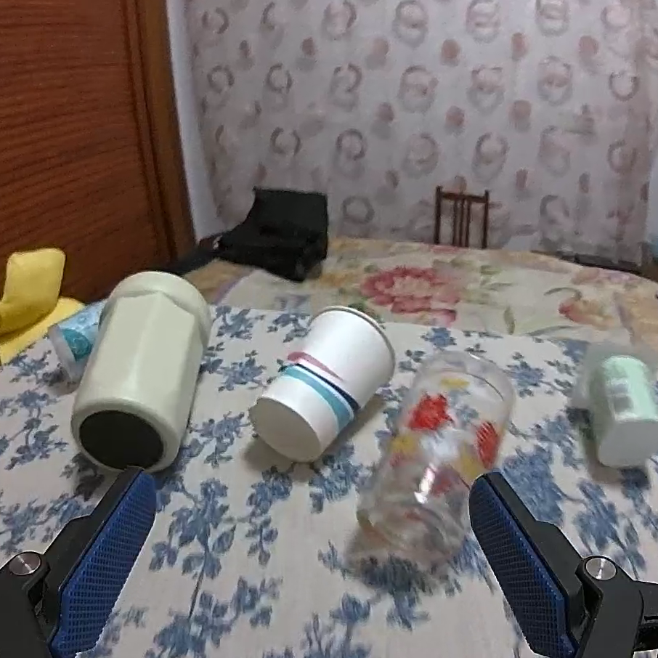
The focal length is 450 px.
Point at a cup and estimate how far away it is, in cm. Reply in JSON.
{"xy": [330, 375], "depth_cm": 26.0}
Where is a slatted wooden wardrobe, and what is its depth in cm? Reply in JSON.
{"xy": [3, 146], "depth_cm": 72.6}
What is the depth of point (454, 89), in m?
1.647
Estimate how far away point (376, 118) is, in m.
1.821
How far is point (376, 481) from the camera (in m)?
0.201
